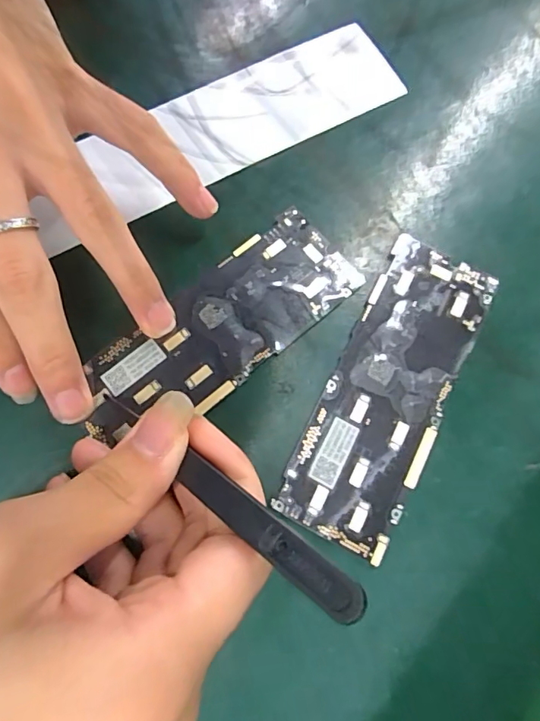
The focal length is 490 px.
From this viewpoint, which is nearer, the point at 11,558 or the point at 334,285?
the point at 11,558

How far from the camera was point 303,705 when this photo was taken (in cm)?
17.7

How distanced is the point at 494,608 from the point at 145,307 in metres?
0.166

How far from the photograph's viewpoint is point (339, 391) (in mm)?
202

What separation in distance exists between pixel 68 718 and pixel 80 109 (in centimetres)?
18.0

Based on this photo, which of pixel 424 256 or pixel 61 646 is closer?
pixel 61 646

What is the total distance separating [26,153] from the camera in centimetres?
15.2

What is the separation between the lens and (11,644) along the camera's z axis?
10.6 cm

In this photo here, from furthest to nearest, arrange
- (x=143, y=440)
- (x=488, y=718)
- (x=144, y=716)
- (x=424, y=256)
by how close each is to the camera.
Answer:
(x=424, y=256) → (x=488, y=718) → (x=143, y=440) → (x=144, y=716)

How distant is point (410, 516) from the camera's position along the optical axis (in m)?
0.194

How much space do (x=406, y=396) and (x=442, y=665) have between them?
9.3 cm

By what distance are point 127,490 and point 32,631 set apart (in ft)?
0.135

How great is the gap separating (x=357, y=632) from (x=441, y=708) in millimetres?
35

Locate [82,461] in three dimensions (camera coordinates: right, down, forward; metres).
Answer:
(-0.067, 0.035, 0.170)

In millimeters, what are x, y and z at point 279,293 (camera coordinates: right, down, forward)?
(3, -29, 207)

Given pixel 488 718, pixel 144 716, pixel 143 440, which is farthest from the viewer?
pixel 488 718

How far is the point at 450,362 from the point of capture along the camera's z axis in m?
0.209

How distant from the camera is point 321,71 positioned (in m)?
0.361

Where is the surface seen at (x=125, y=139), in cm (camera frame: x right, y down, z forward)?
(-5.5, -8.5, 17.8)

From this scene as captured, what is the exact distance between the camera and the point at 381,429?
7.89 inches

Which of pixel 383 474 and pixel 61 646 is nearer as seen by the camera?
pixel 61 646

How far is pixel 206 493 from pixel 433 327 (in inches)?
4.71

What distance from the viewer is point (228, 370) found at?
196 millimetres
